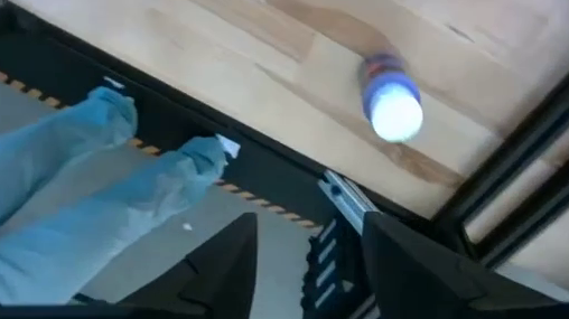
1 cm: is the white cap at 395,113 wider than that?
yes
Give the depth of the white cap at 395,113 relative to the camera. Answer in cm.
The white cap at 395,113 sits about 18.8 cm away.
